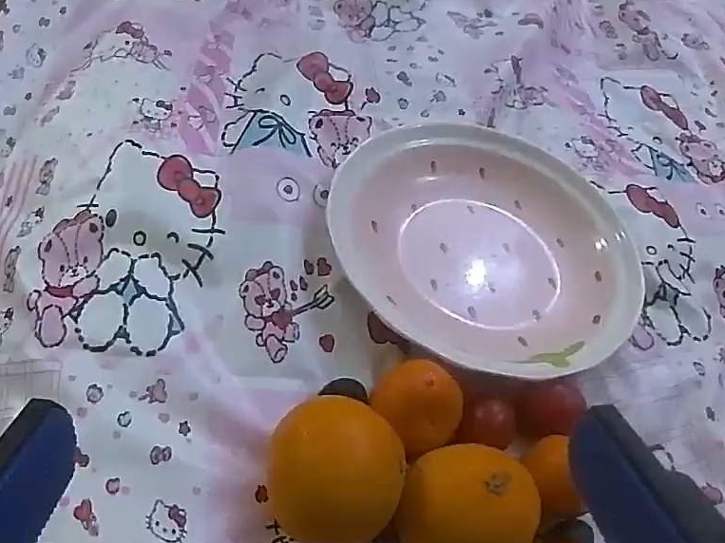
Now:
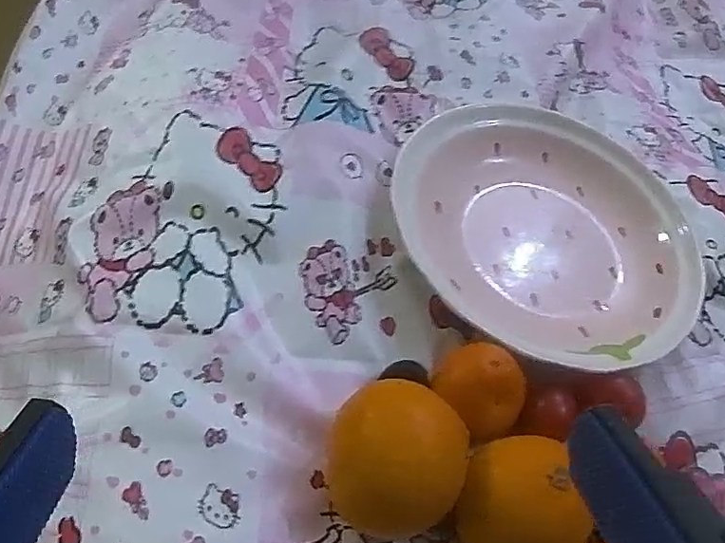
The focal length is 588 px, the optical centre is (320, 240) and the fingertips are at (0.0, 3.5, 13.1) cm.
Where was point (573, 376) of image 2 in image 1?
[511, 385]
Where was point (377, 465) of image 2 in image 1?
[318, 478]
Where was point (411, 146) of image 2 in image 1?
[347, 168]
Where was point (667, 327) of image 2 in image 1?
[606, 334]
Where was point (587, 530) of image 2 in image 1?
[531, 533]
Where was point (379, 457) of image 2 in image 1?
[319, 471]
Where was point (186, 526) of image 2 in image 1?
[136, 541]
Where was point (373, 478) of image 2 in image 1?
[315, 492]
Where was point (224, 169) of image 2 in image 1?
[165, 196]
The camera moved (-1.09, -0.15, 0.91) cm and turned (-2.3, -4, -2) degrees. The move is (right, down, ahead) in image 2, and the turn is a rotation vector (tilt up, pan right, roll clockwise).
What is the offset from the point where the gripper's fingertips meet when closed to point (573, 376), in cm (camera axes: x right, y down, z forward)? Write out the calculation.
Match in image 1: (511, 385)
Lens distortion: too large to triangulate
Depth by eye ≈ 25.7 cm
Right of the camera ≈ 12.1 cm
Down from the camera ≈ 6.5 cm
From the fingertips = (right, down, depth) − fingertips = (12.1, 6.5, 25.7) − (0.0, 3.5, 13.1) = (12.1, 3.0, 12.6) cm
Between the fingers? no
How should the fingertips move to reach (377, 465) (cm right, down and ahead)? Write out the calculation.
Match in image 1: (318, 478)
Lens distortion: too large to triangulate
Depth by eye ≈ 19.8 cm
Right of the camera ≈ 2.0 cm
Down from the camera ≈ 8.0 cm
From the fingertips = (right, down, depth) − fingertips = (2.0, 8.0, 19.8) − (0.0, 3.5, 13.1) = (2.0, 4.5, 6.7) cm
Between the fingers? no
